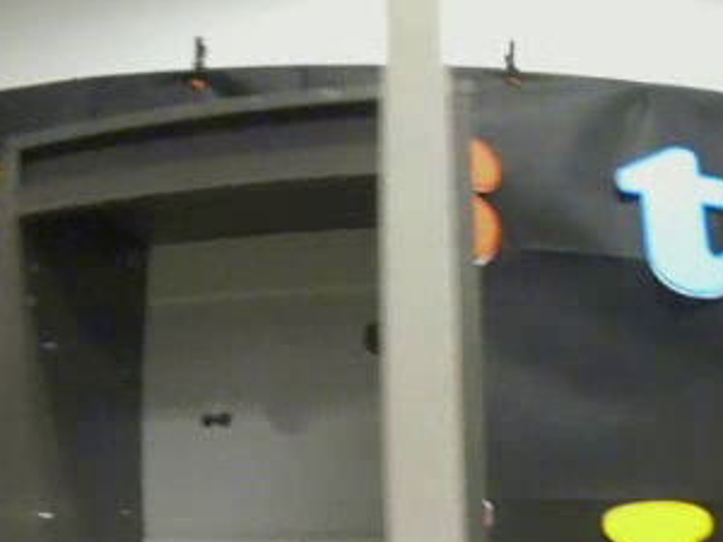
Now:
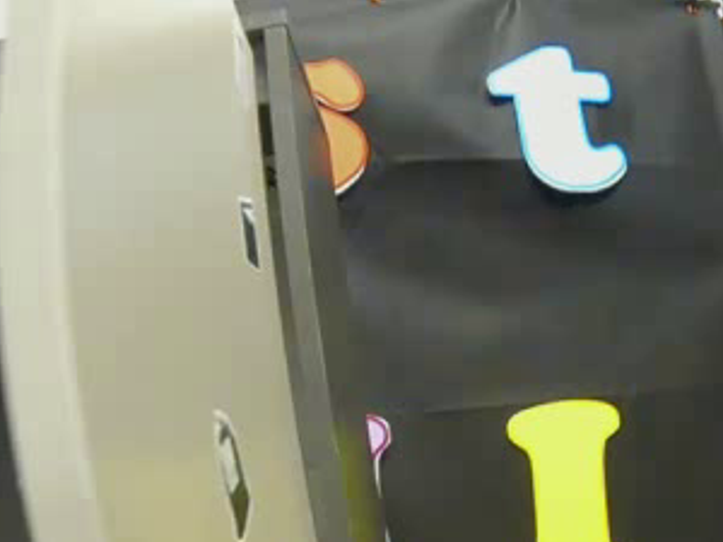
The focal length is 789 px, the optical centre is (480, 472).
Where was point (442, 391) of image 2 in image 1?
[546, 479]
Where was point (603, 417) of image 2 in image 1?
[696, 521]
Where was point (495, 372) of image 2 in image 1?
[598, 466]
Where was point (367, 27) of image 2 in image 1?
[506, 110]
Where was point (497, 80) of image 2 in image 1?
[626, 177]
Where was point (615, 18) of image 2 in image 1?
out of view
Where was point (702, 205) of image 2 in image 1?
out of view
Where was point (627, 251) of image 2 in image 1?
out of view
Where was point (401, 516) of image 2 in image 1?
out of view
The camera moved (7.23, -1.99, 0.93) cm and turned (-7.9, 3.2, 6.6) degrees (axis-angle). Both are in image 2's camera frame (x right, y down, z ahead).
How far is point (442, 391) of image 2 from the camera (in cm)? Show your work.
Match in image 1: (546, 479)
Lens distortion: too large to triangulate
Estimated depth ≈ 107.5 cm
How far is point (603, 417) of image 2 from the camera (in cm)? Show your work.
Match in image 1: (696, 521)
Lens distortion: too large to triangulate
Estimated depth ≈ 112.1 cm
